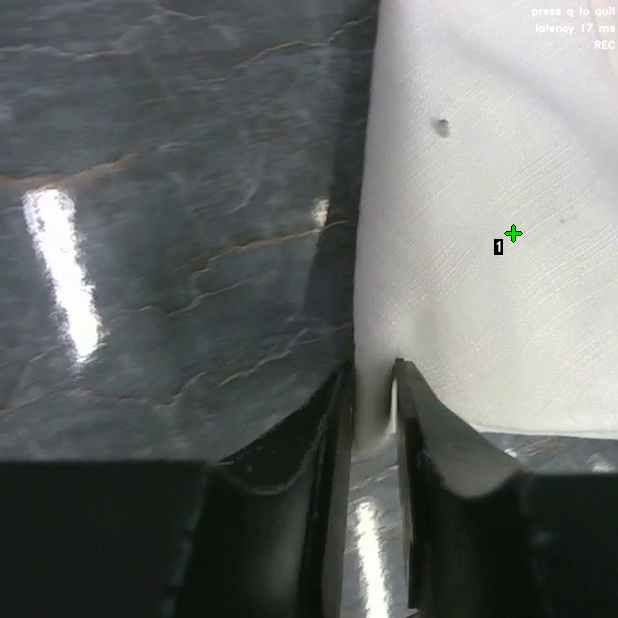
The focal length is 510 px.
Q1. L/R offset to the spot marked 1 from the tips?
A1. The lateral shift required before the jaws line up with the spot marked 1 is 47 mm to the right.

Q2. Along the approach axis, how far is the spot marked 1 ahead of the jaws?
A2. The approach-axis offset between the TCP and the spot marked 1 is 48 mm.

